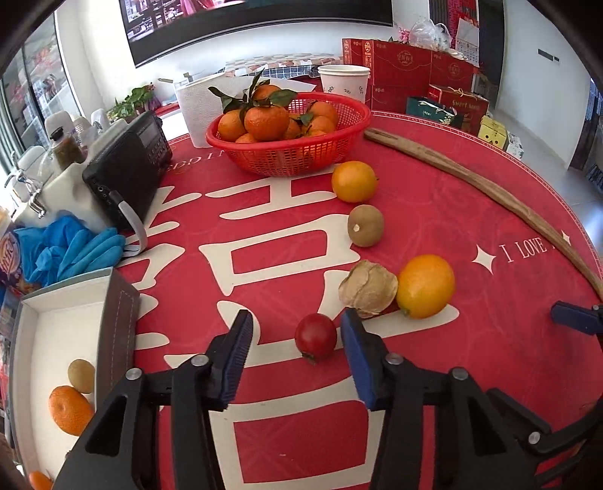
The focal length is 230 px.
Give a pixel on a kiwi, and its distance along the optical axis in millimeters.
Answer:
(366,225), 141 millimeters

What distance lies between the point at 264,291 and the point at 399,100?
1410 mm

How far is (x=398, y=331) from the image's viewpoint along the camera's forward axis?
0.118m

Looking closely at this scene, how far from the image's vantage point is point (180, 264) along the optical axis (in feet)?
0.542

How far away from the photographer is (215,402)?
6.2 centimetres

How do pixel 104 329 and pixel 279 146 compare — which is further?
pixel 279 146

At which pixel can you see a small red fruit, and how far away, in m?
(316, 337), 0.106 m

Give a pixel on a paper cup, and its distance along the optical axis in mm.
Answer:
(343, 81), 226 mm

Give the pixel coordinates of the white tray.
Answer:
(57,339)

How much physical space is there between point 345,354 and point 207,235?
0.450 ft

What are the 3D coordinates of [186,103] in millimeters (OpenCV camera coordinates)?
(-146, -204, 233)

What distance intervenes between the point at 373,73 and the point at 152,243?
1327 millimetres

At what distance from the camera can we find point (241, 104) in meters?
0.195

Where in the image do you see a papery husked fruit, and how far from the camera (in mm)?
(368, 288), 114 mm

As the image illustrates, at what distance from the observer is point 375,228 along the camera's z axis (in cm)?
14.2

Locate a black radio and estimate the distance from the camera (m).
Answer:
[128,170], 0.173 m

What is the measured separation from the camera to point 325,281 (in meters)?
0.144

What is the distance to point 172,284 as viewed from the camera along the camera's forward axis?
15.5 cm

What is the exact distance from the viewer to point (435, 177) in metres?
0.197

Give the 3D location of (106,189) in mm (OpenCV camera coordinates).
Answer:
(-167, -60, 147)

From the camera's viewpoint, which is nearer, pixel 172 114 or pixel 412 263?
pixel 412 263

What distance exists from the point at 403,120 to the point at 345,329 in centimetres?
34.9
